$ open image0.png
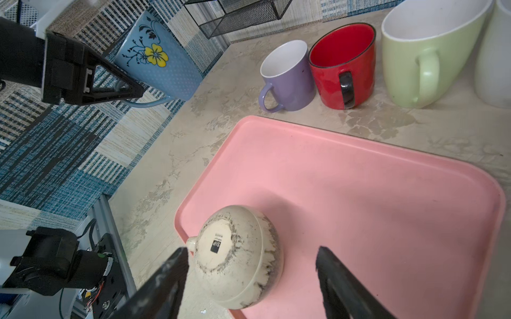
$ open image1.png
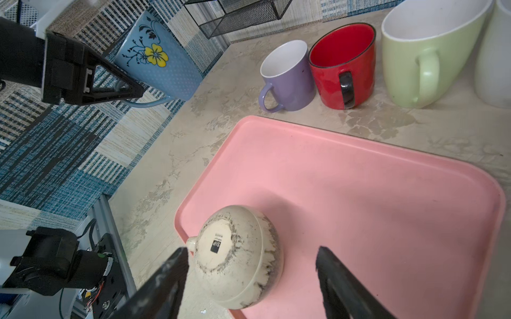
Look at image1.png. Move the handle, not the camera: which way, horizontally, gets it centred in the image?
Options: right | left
left
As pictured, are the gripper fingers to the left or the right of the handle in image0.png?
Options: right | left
left
